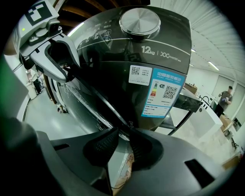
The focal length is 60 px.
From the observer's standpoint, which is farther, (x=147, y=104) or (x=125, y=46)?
(x=147, y=104)

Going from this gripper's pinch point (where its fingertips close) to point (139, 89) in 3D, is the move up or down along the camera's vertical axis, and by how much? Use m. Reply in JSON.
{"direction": "up", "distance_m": 0.071}

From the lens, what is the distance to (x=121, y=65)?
105 mm

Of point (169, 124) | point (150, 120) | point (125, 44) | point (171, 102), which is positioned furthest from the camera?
point (169, 124)

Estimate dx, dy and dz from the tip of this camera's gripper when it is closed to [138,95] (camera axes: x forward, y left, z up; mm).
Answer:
(19, -41, 60)

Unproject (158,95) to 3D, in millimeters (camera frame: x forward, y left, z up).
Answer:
(111, -74, 7)

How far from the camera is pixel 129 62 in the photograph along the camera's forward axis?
0.098 metres

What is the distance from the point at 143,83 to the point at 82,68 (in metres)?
0.174

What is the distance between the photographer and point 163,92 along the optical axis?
0.105 metres

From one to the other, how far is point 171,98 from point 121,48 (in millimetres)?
146

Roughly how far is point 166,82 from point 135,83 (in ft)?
0.208

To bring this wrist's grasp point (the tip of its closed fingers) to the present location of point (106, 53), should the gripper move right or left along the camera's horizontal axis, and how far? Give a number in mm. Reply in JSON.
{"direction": "left", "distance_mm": 29}

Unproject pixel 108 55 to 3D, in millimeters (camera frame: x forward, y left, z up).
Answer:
(101, 30, 90)

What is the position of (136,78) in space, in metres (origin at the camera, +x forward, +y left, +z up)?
(0.108, -0.026, 0.040)

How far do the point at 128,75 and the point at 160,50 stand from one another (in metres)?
0.075

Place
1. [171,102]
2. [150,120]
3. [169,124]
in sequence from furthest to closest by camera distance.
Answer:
1. [169,124]
2. [150,120]
3. [171,102]

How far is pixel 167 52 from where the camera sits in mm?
70

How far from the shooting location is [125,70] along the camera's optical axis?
0.107 metres

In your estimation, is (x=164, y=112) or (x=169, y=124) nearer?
(x=164, y=112)

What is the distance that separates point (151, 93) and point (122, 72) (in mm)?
72

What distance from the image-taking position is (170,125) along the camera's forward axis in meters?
0.735

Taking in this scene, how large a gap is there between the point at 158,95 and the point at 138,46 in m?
0.100

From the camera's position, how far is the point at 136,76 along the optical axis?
0.349ft

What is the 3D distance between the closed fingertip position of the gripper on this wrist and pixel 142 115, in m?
0.073

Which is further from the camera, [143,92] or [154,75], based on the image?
[143,92]

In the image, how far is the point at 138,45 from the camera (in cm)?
7.9

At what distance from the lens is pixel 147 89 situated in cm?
11.3
